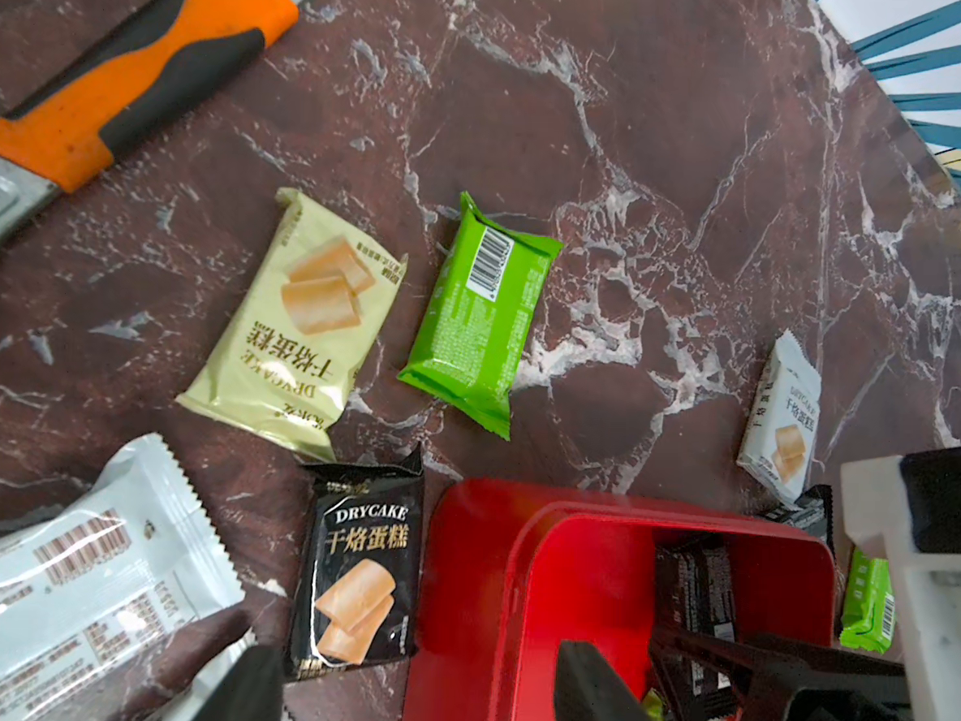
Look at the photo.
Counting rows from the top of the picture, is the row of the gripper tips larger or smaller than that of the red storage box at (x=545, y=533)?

Larger

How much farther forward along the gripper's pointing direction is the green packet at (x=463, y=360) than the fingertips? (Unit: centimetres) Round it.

12 centimetres

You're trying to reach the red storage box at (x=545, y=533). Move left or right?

Right

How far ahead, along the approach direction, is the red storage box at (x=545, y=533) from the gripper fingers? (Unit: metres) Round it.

0.07 metres

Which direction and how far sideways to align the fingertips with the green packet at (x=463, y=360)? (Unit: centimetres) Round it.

2 centimetres right

